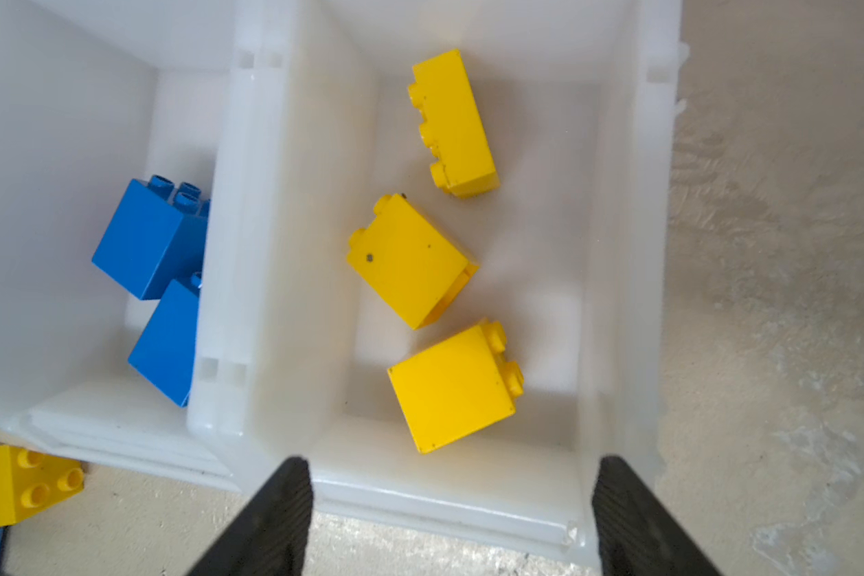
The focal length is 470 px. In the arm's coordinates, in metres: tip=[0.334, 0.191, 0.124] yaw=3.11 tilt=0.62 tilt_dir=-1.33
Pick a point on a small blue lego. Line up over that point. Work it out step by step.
Small blue lego: pixel (152, 247)
Going straight down, the gripper lands at: (487, 403)
Gap right in the image ~ -0.139 m
Gap up in the image ~ 0.055 m
Image right, in the arm's axes = (cos(yaw), sin(yaw)) = (cos(3.11), sin(3.11)) = (-1.000, 0.032)
Image up, in the arm's axes = (-sin(yaw), cos(yaw)) = (-0.032, -1.000)
Move = gap right * image right + gap up * image up = -0.139 * (-1.000, 0.032) + 0.055 * (-0.032, -1.000) = (0.137, -0.059) m
Target = tip + move = (0.334, 0.191) + (0.137, -0.059) = (0.471, 0.132) m
Distance to move = sqrt(0.137**2 + (-0.059)**2) = 0.149 m
Lined up before moving (within 0.02 m)? 0.149 >= 0.02, so no
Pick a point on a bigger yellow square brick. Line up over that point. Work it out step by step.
Bigger yellow square brick: pixel (1, 484)
Going straight down, the gripper lands at: (487, 403)
Gap right in the image ~ -0.216 m
Gap up in the image ~ -0.042 m
Image right, in the arm's axes = (cos(yaw), sin(yaw)) = (cos(3.11), sin(3.11)) = (-1.000, 0.032)
Image up, in the arm's axes = (-sin(yaw), cos(yaw)) = (-0.032, -1.000)
Move = gap right * image right + gap up * image up = -0.216 * (-1.000, 0.032) + (-0.042) * (-0.032, -1.000) = (0.217, 0.035) m
Target = tip + move = (0.334, 0.191) + (0.217, 0.035) = (0.551, 0.226) m
Distance to move = sqrt(0.217**2 + 0.035**2) = 0.220 m
Lined up before moving (within 0.02 m)? 0.220 >= 0.02, so no
